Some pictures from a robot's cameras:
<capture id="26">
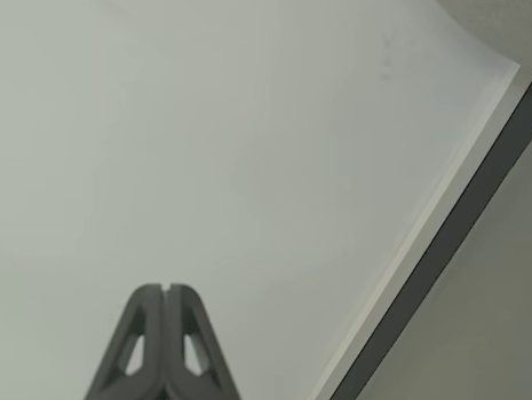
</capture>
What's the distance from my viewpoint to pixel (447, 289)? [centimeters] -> 73.0cm.
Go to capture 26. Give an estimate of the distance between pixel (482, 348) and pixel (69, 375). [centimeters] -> 50.0cm.
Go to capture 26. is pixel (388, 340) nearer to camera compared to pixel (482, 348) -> Nope.
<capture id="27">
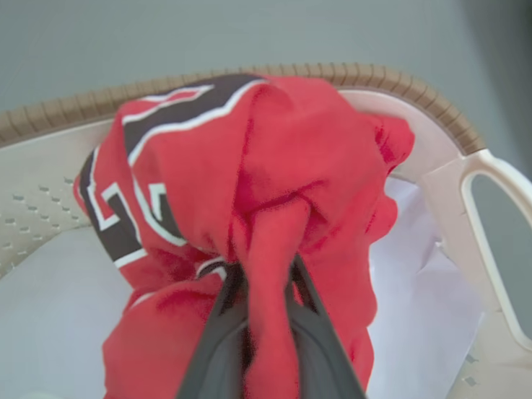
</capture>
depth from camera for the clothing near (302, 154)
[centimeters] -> 9.6cm.
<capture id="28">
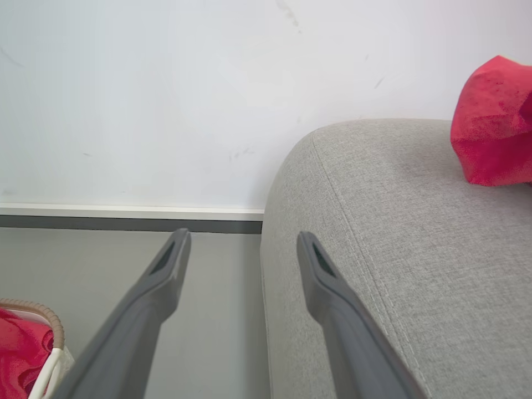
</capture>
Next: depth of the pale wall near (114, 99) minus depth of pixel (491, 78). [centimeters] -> 26.0cm.
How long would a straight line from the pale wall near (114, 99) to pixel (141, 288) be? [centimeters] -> 45.5cm.
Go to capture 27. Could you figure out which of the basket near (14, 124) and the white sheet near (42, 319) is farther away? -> The white sheet.
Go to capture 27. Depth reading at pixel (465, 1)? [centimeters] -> 42.6cm.
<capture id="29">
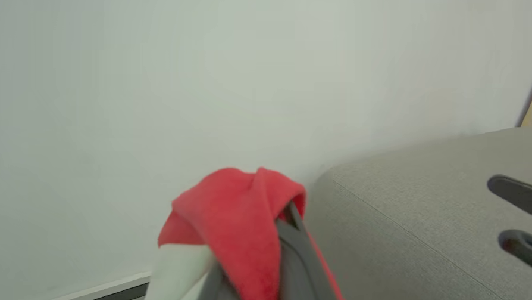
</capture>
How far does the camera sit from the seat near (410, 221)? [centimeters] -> 49.6cm.
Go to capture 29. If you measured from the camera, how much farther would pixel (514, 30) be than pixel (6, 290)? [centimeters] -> 56.0cm.
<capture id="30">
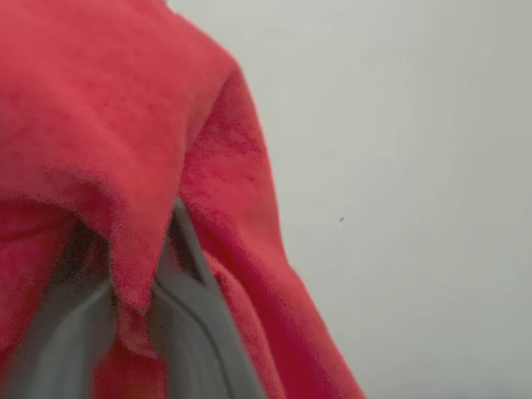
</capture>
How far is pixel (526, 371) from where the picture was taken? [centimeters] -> 80.3cm.
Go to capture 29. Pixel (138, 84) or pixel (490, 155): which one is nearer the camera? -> Pixel (138, 84).
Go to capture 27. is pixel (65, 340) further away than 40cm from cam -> Nope.
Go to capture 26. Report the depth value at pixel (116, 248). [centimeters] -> 61.9cm.
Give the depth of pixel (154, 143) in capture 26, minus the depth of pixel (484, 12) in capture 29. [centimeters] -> -34.3cm.
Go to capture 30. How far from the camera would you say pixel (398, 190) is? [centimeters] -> 59.1cm.
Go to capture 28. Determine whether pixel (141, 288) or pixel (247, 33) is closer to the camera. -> Pixel (141, 288).
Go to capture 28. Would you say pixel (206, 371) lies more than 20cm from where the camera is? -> Yep.
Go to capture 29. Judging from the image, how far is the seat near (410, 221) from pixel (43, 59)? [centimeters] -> 64.1cm.
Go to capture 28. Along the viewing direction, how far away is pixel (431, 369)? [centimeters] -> 12.8cm.
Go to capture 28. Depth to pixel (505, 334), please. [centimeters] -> 12.9cm.
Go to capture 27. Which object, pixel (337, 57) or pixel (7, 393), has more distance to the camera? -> Pixel (337, 57).
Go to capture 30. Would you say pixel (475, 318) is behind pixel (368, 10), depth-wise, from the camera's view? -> Yep.
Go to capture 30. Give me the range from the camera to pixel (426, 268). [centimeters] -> 64.6cm.
